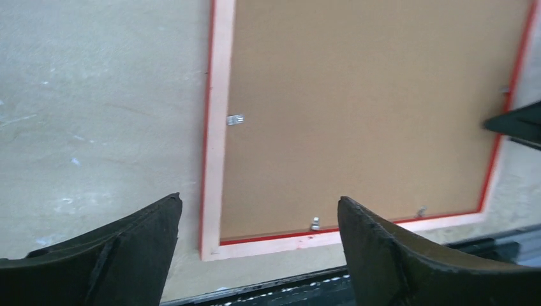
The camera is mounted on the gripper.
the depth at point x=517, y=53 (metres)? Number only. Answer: 0.388
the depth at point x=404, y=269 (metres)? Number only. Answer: 0.075
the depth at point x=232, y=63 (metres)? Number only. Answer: 0.240
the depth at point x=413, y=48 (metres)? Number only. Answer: 0.314
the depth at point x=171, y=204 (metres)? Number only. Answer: 0.129
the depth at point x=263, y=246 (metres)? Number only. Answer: 0.287
